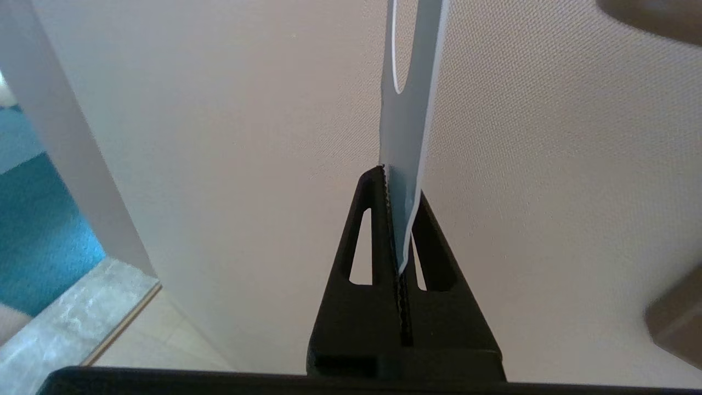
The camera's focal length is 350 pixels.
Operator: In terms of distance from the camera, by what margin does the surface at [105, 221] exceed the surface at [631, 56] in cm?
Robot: 86.9 cm
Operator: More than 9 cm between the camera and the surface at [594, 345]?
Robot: Yes
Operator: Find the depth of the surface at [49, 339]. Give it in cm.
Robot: 96.7 cm
